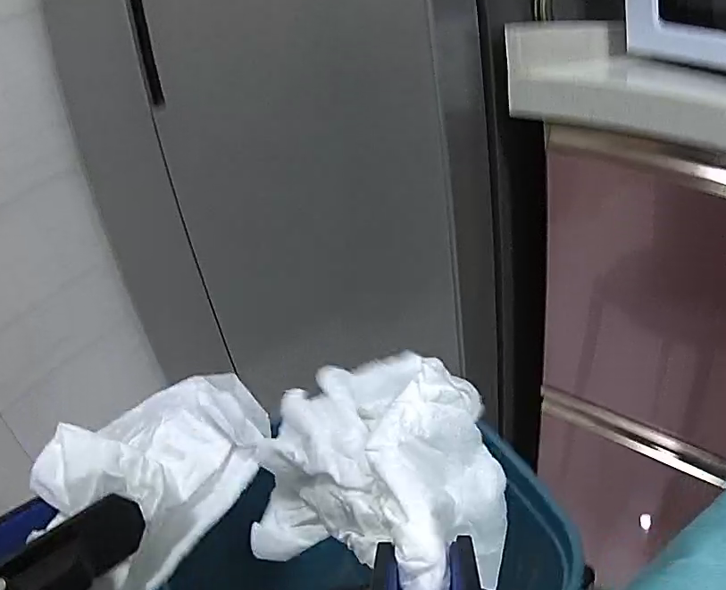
Which is the closer of the two, point [425, 77] or point [286, 29]? Reply in plain English.
Between point [425, 77] and point [286, 29], the one closer to the camera is point [425, 77].
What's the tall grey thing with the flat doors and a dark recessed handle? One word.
Fridge
point [320, 275] further from lens than point [719, 358]
Yes or no?
yes
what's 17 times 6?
17 times 6 is 102.
Tell me the distance between point [276, 59] and the grey fridge at [281, 75]. Reply in plain English.
In the real scene, point [276, 59] and the grey fridge at [281, 75] are separated by 2.0 cm, point to point.
the depth at the grey fridge at [281, 75]? Reply in plain English.
From where the picture was taken, the grey fridge at [281, 75] is about 57.7 cm away.
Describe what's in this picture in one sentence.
Grippers hold crumpled white material over a dark teal bin, with a tall grey appliance and pinkish kitchen cabinets behind.
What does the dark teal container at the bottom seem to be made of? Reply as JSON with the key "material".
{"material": "plastic"}
